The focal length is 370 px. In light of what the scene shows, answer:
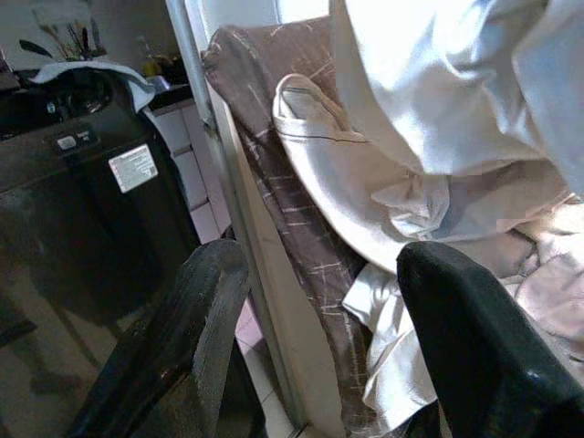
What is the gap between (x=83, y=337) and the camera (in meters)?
0.48

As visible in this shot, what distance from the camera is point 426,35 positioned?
171mm

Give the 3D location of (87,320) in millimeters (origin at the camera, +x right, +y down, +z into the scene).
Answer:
(-273, 130, 477)

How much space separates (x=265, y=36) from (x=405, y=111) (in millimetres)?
190

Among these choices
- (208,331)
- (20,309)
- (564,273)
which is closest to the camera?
(208,331)

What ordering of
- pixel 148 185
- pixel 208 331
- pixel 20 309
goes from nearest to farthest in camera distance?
1. pixel 208 331
2. pixel 20 309
3. pixel 148 185

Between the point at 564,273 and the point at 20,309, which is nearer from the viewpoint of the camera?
the point at 564,273

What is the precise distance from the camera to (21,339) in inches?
16.62

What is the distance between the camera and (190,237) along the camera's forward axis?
0.59 m

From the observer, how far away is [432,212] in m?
0.30

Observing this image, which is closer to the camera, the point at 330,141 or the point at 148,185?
the point at 330,141

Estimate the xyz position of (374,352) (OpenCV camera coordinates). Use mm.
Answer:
(66, 110, 308)

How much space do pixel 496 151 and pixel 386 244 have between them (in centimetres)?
12.5

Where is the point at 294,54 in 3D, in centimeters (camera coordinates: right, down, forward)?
(-0.2, -15.5, 34.1)

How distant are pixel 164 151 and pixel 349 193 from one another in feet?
1.08

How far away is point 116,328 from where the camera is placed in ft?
1.68

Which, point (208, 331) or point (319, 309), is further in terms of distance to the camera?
point (319, 309)

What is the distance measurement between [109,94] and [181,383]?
51.2cm

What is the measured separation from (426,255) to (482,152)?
0.508 feet

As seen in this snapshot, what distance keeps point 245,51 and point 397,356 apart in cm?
27.6

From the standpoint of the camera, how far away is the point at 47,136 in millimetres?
414

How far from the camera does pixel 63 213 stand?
0.43 metres

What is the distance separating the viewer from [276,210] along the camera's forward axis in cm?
34.7
